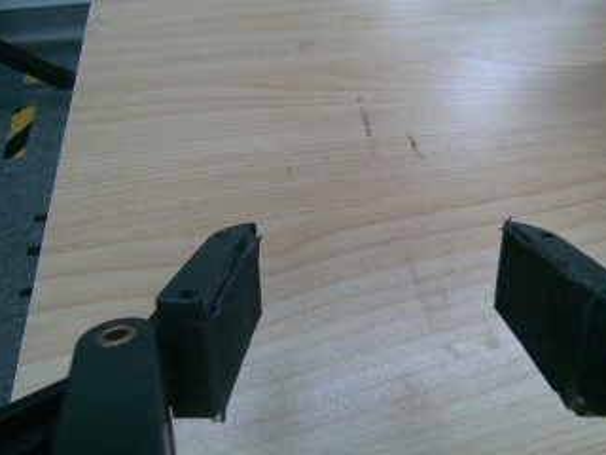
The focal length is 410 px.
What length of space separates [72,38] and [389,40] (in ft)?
4.195

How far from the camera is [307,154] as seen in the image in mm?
228

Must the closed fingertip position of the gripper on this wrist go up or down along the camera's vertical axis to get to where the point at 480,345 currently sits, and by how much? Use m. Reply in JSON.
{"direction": "down", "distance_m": 0.042}

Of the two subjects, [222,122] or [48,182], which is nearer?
[222,122]

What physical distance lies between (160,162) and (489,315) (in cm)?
17.9

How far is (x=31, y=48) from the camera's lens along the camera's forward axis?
121.8 centimetres

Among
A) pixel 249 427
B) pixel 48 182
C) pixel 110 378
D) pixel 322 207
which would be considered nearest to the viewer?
pixel 110 378

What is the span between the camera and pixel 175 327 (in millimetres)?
72

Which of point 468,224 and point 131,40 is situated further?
point 131,40

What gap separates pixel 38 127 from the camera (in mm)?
1100

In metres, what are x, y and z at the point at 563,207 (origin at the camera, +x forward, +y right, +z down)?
(0.206, 0.138, -0.011)

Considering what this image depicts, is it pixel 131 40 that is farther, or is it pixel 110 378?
pixel 131 40

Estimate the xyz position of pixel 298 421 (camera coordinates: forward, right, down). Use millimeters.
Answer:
(150, -1, 71)

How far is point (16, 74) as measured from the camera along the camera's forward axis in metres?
1.228

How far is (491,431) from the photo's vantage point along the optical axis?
5.85 inches

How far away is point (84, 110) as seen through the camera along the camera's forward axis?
9.48 inches

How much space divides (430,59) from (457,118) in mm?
59

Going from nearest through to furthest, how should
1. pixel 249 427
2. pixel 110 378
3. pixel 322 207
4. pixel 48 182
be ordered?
pixel 110 378
pixel 249 427
pixel 322 207
pixel 48 182

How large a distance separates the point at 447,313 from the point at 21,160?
1147 millimetres

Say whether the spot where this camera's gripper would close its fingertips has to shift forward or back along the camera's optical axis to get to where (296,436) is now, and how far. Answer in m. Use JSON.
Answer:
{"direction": "forward", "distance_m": 0.035}

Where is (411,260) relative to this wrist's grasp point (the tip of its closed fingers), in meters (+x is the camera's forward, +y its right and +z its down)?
(0.079, 0.032, 0.008)

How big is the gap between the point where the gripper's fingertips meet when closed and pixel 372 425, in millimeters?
76

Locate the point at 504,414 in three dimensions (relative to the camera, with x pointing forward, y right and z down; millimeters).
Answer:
(152, 78, 72)

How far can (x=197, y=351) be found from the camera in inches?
2.86

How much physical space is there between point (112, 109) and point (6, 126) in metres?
1.092

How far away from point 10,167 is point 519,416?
1.181m

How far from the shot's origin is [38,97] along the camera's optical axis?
46.18 inches
